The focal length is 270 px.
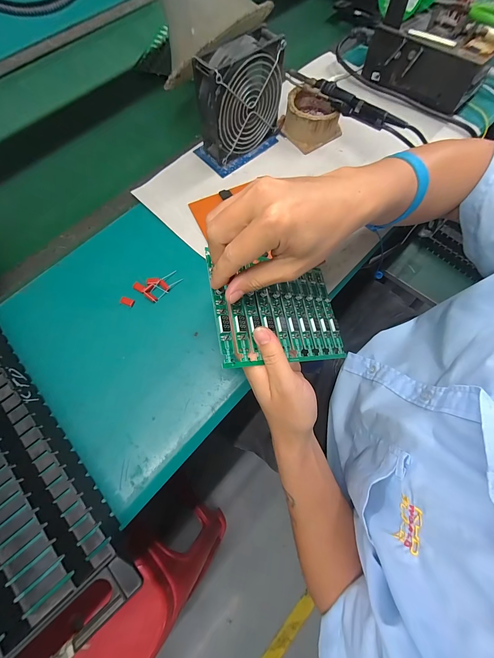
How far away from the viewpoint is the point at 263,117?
39.8 cm

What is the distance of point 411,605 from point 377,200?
298mm

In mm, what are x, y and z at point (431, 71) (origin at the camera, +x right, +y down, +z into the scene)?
(290, -406, 423)

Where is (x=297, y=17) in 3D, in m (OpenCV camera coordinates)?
(0.109, -0.670, 0.576)

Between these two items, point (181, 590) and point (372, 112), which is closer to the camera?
point (372, 112)

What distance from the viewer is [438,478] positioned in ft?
0.693

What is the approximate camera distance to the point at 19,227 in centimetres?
40.6

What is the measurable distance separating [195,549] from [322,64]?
1.080 m

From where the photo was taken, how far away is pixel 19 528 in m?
0.260

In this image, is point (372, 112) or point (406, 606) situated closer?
point (406, 606)

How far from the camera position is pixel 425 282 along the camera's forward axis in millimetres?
658

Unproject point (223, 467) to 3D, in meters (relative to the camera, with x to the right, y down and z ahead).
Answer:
(-0.076, 0.457, 0.886)

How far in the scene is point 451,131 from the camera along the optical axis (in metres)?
0.445

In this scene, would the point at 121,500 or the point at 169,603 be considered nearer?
the point at 121,500

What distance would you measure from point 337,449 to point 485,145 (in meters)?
0.402

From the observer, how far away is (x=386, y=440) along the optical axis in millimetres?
291

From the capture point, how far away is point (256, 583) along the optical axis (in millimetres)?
1006

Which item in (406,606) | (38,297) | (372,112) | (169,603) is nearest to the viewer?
(406,606)

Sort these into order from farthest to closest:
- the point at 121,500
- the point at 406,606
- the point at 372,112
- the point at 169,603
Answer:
the point at 169,603 > the point at 372,112 > the point at 121,500 > the point at 406,606

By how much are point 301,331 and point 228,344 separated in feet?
0.306

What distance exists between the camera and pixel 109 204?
1.279 ft

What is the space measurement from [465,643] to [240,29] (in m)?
0.583

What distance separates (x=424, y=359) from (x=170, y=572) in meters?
0.607
